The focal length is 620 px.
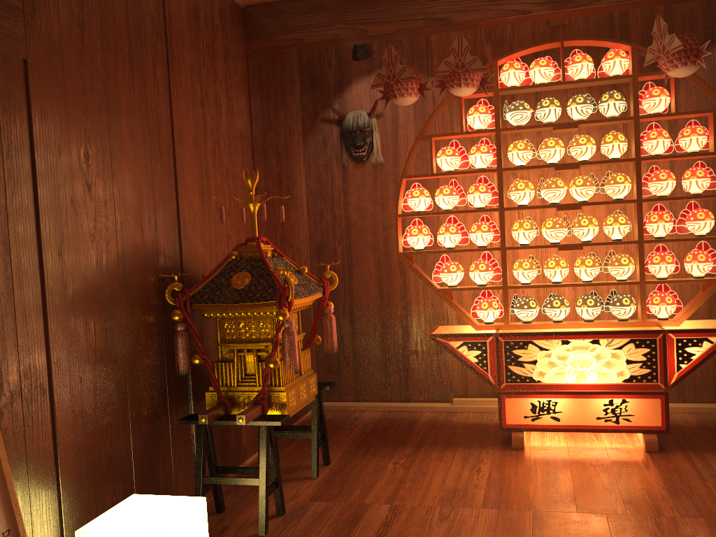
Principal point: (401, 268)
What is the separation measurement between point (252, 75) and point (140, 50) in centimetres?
105

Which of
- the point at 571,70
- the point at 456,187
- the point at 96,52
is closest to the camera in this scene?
the point at 96,52

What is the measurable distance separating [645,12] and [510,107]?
1199 mm

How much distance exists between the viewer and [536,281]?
405 centimetres

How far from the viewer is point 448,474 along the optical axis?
9.90 ft

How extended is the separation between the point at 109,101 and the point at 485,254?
2.11m

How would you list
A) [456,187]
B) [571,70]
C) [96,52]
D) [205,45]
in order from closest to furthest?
[96,52]
[205,45]
[571,70]
[456,187]

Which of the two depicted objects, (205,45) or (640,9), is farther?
(640,9)

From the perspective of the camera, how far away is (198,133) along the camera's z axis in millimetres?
2989

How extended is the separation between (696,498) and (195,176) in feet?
8.71

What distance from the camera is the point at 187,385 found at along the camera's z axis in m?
2.81

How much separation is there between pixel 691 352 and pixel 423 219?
6.08ft

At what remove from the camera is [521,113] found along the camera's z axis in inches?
134

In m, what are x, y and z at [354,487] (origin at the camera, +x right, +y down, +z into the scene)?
(-0.22, 1.03, 2.92)

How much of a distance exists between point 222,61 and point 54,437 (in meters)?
2.06

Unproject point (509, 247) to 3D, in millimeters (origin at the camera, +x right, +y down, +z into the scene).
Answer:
(606, -116, 3465)

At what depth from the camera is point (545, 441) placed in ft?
11.2

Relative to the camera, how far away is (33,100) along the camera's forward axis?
6.56ft

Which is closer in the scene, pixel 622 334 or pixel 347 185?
pixel 622 334

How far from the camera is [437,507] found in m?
2.65

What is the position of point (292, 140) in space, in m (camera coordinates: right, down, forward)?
(-0.73, -0.86, 4.15)

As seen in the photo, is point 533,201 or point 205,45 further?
point 533,201

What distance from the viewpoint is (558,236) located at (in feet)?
11.2
